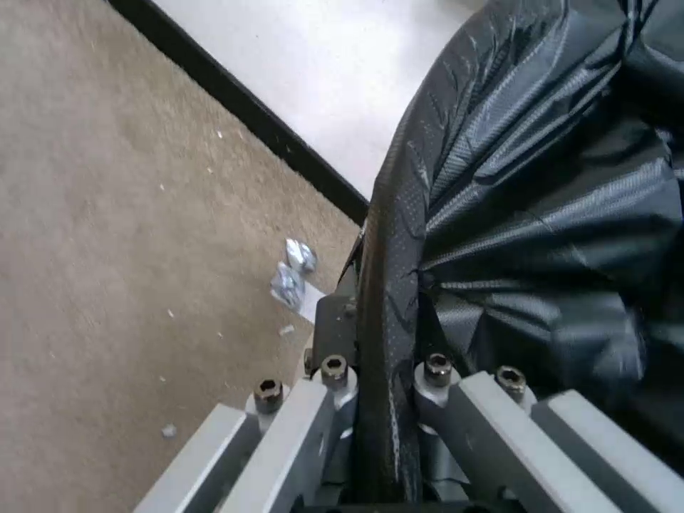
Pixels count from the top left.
Relative to the camera, the surface at 519,136 sits at a depth of 169 mm.
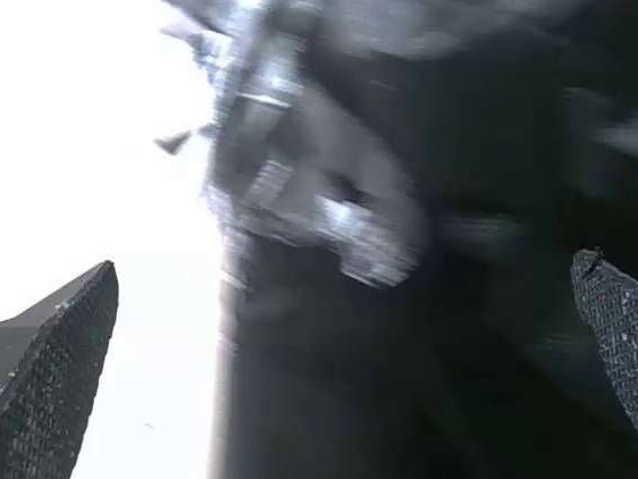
Relative to the camera, the surface at 66,104 sits at a depth of 277 mm.
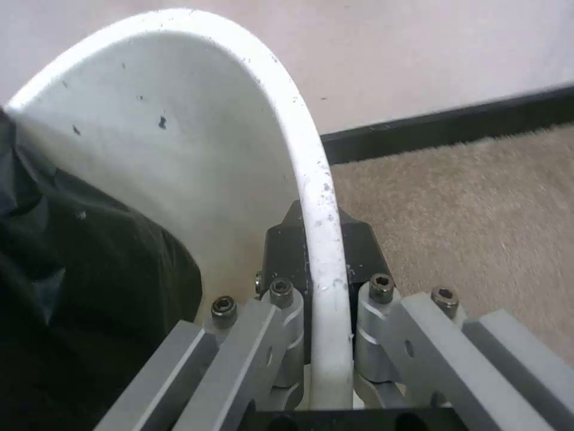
Relative to the camera, the surface at 121,87 sits at a depth of 177 mm.
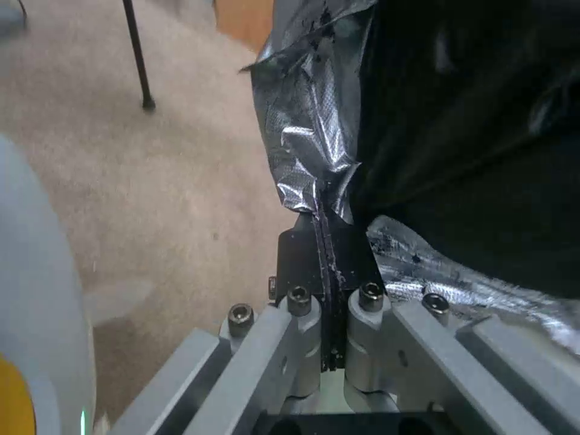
Relative to the camera, the surface at 324,247 sits at a depth of 123 mm.
